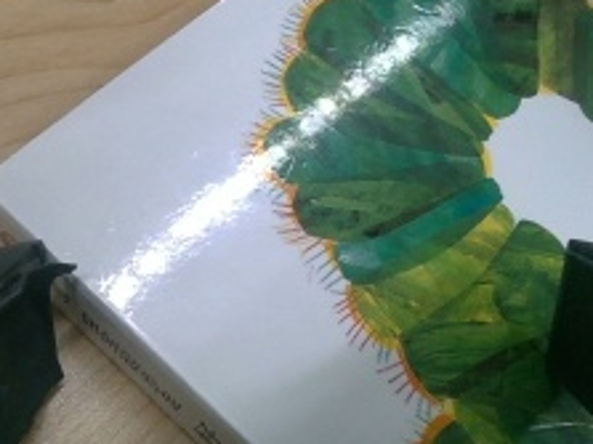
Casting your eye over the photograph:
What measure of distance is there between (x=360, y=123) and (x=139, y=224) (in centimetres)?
4.8

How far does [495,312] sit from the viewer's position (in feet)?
0.345

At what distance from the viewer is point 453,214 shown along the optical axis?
4.43 inches

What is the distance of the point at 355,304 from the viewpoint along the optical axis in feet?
0.328

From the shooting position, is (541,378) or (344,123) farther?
(344,123)

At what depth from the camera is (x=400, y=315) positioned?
0.333ft

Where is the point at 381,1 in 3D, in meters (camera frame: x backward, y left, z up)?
(-0.129, -0.018, 0.048)

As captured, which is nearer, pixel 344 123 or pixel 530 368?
pixel 530 368

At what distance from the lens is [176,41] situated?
11.3 centimetres

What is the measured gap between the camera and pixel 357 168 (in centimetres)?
11.1

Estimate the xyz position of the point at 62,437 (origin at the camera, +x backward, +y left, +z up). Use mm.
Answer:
(-90, 38, -35)

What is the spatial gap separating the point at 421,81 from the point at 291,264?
0.167 feet

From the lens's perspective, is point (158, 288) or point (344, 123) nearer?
point (158, 288)

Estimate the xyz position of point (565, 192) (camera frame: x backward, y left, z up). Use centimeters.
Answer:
(-11.3, -5.0, 0.5)

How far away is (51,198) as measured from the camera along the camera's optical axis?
3.69 inches

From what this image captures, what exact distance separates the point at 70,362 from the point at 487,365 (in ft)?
0.235

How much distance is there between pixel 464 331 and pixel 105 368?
0.063m

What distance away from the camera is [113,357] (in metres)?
0.098

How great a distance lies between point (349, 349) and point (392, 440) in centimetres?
1.5

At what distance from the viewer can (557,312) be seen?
92 millimetres

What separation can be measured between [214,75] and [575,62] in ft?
0.271
